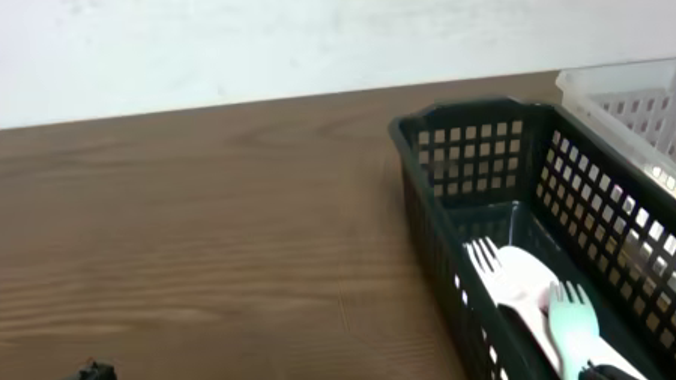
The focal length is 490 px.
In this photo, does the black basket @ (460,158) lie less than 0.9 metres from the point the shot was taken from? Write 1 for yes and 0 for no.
1

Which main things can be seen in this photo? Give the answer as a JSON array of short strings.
["wooden surface", "dark basket", "white basket", "white fork", "pale green fork", "white spoon", "white wall"]

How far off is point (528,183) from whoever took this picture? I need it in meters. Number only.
0.387

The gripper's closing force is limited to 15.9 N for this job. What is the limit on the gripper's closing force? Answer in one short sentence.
The closing force is limited to 15.9 N.

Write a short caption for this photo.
Plastic cutlery in a basket on a table

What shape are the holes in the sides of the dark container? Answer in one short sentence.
The holes are roughly square or rectangular.

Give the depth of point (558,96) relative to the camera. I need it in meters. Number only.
0.568

